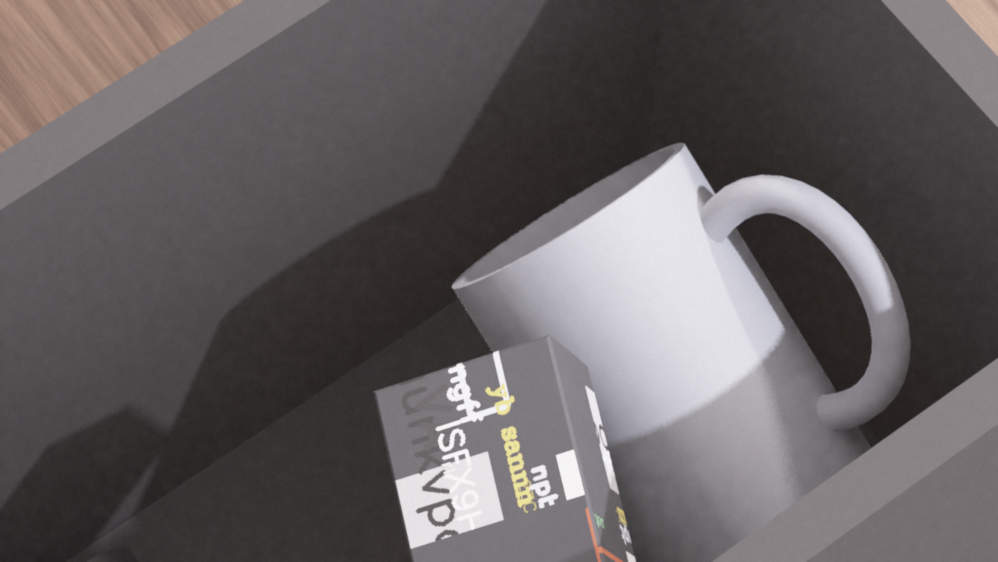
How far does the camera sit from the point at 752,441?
0.874 meters

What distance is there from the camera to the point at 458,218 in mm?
1003

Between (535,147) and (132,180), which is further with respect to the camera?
(535,147)

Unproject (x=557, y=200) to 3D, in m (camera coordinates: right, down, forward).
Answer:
(0.018, -0.025, 1.041)

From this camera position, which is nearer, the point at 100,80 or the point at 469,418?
the point at 469,418

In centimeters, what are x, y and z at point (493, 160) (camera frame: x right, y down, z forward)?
(-0.2, -3.5, 98.6)

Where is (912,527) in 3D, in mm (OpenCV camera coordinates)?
(100, 59, 820)

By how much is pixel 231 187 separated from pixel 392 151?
63 millimetres

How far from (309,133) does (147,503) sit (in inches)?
6.73

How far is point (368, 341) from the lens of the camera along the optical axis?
1.031 meters

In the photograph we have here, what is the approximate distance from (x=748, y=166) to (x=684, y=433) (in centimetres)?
14.2

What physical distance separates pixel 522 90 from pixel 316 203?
72mm

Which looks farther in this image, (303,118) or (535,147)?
(535,147)

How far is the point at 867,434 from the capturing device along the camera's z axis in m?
1.031

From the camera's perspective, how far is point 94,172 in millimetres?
837

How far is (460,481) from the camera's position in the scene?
2.752ft

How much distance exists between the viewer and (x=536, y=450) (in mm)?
835

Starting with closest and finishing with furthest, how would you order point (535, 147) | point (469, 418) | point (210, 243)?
1. point (469, 418)
2. point (210, 243)
3. point (535, 147)

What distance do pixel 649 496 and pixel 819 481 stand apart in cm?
4.4

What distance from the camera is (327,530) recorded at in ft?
3.338

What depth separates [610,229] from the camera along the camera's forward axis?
0.866 metres

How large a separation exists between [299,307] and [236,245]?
0.062 metres

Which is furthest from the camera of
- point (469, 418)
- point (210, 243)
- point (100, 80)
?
point (100, 80)
